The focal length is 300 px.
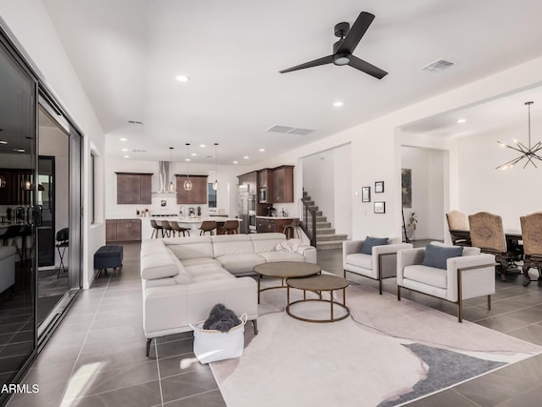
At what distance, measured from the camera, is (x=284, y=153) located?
10158 mm

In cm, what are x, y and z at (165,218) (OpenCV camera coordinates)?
(-323, 47, 922)

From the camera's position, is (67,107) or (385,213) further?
(385,213)

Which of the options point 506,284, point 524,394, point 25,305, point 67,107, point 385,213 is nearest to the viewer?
point 524,394

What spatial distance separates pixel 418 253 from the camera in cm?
419

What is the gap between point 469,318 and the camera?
11.1 ft

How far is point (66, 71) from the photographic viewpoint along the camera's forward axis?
346 cm

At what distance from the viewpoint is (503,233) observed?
5.03 m

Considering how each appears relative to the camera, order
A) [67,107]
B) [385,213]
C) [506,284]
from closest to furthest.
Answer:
1. [67,107]
2. [506,284]
3. [385,213]

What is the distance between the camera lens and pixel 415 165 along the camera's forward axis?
1044 cm

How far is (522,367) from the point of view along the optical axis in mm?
2343

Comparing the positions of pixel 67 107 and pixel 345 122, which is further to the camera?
pixel 345 122

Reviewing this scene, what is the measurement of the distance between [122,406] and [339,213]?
885cm

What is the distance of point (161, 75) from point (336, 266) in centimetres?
474

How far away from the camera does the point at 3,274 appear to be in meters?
2.15

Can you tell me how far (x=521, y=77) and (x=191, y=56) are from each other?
4205 millimetres

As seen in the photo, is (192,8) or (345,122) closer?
(192,8)

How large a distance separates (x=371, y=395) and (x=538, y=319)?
8.70ft

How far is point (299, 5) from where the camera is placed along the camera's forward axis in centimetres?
265

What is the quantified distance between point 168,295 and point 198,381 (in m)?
0.76

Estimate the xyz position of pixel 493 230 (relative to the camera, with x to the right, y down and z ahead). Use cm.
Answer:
(386, 46, 512)

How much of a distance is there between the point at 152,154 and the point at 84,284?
20.9 feet

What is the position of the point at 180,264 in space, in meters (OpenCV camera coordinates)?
(-1.05, 0.71, 3.51)
